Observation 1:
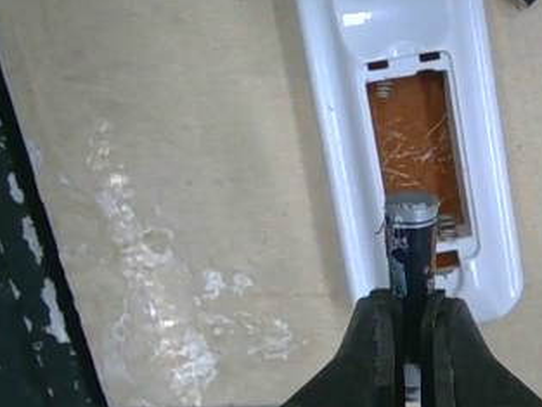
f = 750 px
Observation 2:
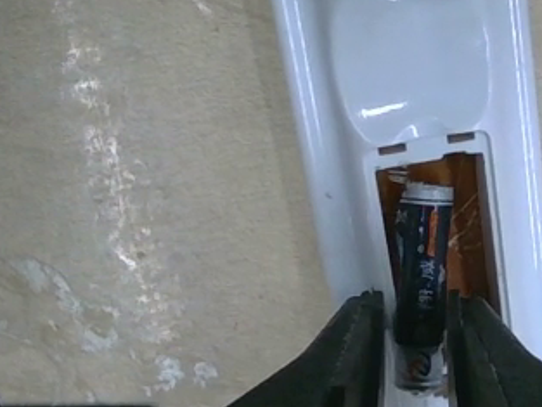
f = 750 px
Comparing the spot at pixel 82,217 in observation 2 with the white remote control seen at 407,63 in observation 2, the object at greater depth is the spot at pixel 82,217 in observation 2.
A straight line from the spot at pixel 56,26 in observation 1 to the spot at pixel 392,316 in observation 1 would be 0.138 m long.
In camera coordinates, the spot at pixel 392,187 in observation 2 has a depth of 0.146 m.
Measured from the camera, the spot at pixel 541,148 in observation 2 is 0.146 m away.
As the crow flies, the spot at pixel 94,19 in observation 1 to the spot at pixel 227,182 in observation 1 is 0.056 m.
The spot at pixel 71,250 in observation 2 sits 0.177 m from the camera.
